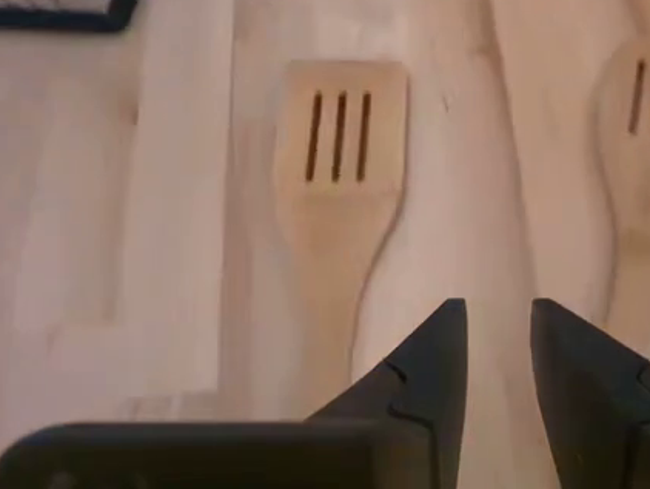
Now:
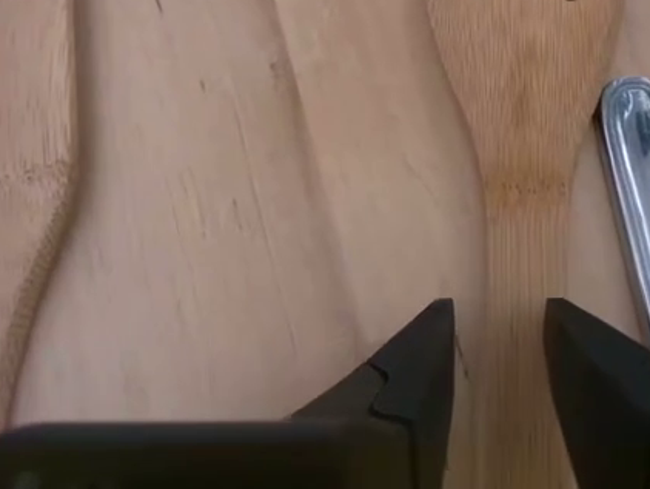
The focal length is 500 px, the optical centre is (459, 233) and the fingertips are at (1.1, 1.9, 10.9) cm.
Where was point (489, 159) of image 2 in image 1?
[622, 227]
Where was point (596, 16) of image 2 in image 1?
out of view
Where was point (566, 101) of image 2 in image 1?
out of view
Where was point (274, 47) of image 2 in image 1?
[509, 146]
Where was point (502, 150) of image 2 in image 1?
[631, 223]
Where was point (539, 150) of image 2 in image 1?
out of view
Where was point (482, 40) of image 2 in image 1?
[629, 159]
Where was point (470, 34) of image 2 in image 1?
[622, 155]
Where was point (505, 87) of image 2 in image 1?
[638, 188]
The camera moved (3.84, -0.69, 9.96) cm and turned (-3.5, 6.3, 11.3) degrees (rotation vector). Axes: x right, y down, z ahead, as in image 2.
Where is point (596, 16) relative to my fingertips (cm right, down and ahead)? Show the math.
In image 1: out of view, so can't triangulate
Depth by eye ≈ 12.9 cm
Right of the camera = (x − centre x) × depth / focal length = (596 − 459) × 12.9 / 500 = 3.5 cm
Down from the camera = (y − centre y) × depth / focal length = (16 − 233) × 12.9 / 500 = -5.6 cm
Offset = (right, down, depth) − fingertips = (3.5, -5.6, 12.9) − (1.1, 1.9, 10.9) = (2.4, -7.5, 2.0) cm
Between the fingers? no
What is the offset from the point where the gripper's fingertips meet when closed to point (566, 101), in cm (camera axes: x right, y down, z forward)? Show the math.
In image 1: out of view, so can't triangulate
Depth by eye ≈ 12.4 cm
Right of the camera = (x − centre x) × depth / focal length = (566 − 459) × 12.4 / 500 = 2.7 cm
Down from the camera = (y − centre y) × depth / focal length = (101 − 233) × 12.4 / 500 = -3.3 cm
Offset = (right, down, depth) − fingertips = (2.7, -3.3, 12.4) − (1.1, 1.9, 10.9) = (1.6, -5.2, 1.5) cm
Between the fingers? no
